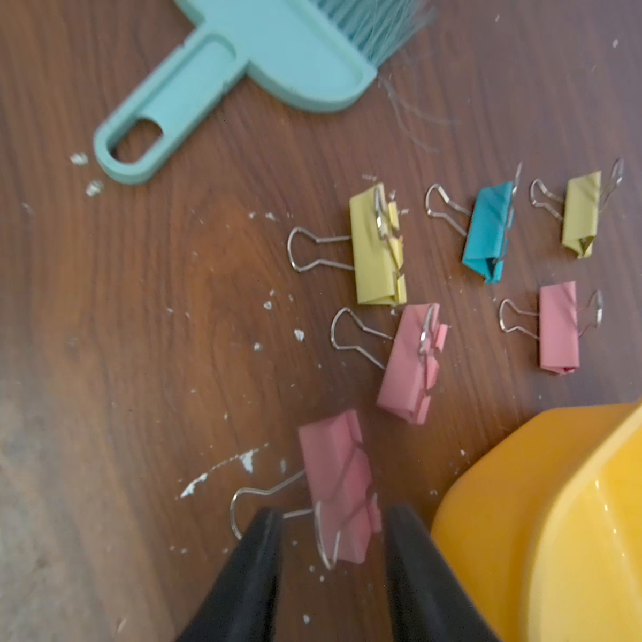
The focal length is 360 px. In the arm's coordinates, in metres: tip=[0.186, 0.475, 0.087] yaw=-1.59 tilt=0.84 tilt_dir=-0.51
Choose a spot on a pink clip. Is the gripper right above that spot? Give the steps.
Pink clip: pixel (411, 373)
Going straight down, the gripper lands at: (243, 488)
Offset right in the picture ≈ 0.075 m
Offset up in the picture ≈ 0.048 m
Picture right, in the arm's axes = (cos(yaw), sin(yaw)) = (cos(-1.59), sin(-1.59)) = (-0.019, -1.000)
Picture up, in the arm's axes = (-sin(yaw), cos(yaw)) = (1.000, -0.019)
Move = offset right × picture right + offset up × picture up = 0.075 × (-0.019, -1.000) + 0.048 × (1.000, -0.019) = (0.047, -0.076) m
New position = tip + move = (0.186, 0.475) + (0.047, -0.076) = (0.233, 0.399) m
Length of the move = √(0.047² + (-0.076)²) = 0.089 m
Lined up (within 0.02 m)? 0.089 ≥ 0.02, so no
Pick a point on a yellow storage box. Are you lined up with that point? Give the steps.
Yellow storage box: pixel (593, 536)
Going straight down, the gripper lands at: (243, 488)
Offset right in the picture ≈ 0.231 m
Offset up in the picture ≈ -0.040 m
Picture right, in the arm's axes = (cos(yaw), sin(yaw)) = (cos(-1.59), sin(-1.59)) = (-0.019, -1.000)
Picture up, in the arm's axes = (-sin(yaw), cos(yaw)) = (1.000, -0.019)
Move = offset right × picture right + offset up × picture up = 0.231 × (-0.019, -1.000) + (-0.040) × (1.000, -0.019) = (-0.044, -0.230) m
New position = tip + move = (0.186, 0.475) + (-0.044, -0.230) = (0.142, 0.245) m
Length of the move = √((-0.044)² + (-0.230)²) = 0.234 m
Lined up (within 0.02 m)? 0.234 ≥ 0.02, so no
